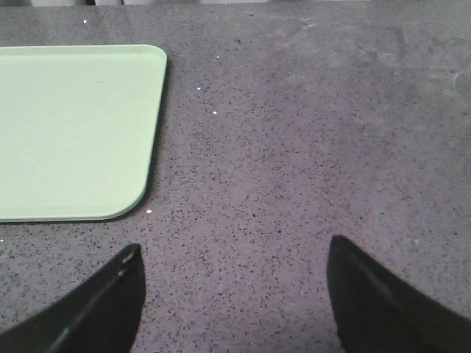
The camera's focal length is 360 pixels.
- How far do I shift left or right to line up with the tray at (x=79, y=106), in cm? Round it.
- 18 cm to the left
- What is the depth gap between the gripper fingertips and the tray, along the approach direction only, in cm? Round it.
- About 32 cm
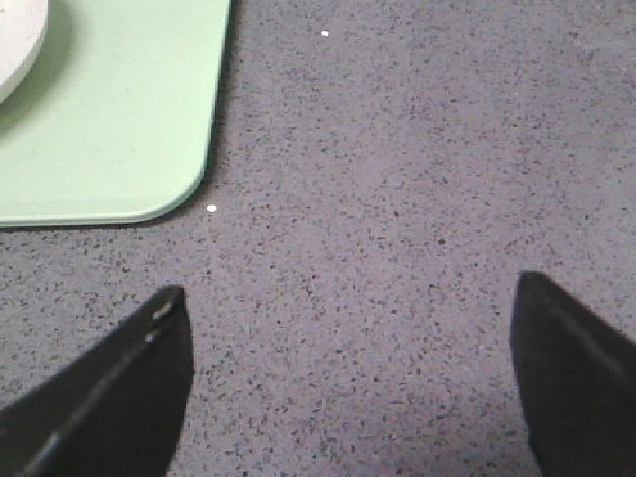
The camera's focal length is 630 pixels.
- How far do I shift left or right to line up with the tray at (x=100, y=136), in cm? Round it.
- 14 cm to the left
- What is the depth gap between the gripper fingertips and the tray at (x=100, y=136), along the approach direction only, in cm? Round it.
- About 24 cm
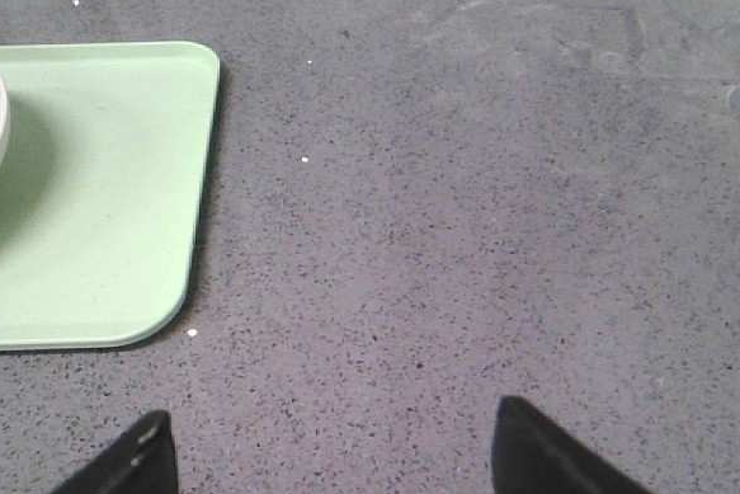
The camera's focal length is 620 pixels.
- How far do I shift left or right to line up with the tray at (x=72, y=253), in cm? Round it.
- 15 cm to the left
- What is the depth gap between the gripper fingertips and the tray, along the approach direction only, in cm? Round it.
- About 24 cm
